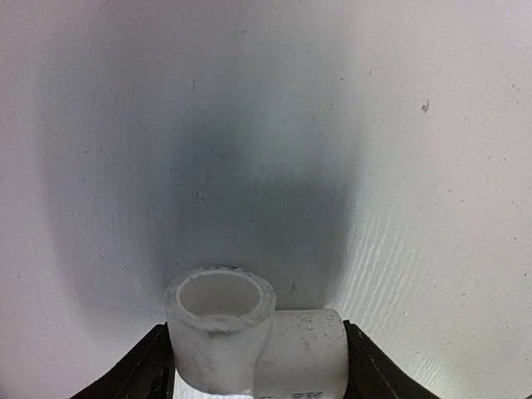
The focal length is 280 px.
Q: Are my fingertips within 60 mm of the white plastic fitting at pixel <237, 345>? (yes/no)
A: Yes
